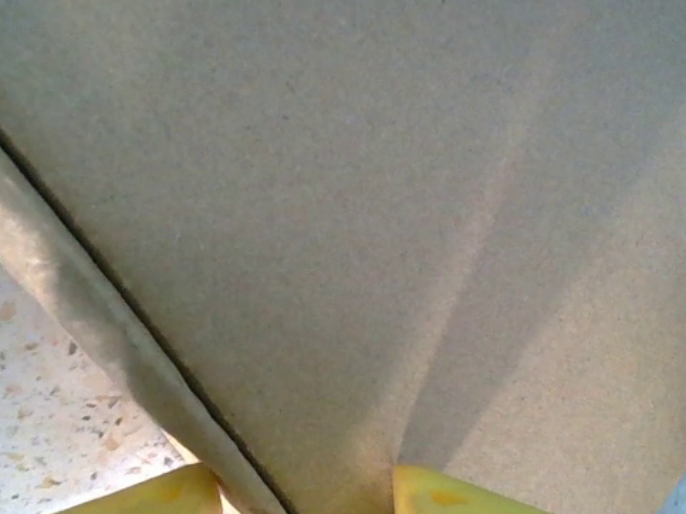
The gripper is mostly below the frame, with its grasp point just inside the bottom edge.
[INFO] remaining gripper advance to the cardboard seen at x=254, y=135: 2.6cm
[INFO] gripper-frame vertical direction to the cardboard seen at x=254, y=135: up
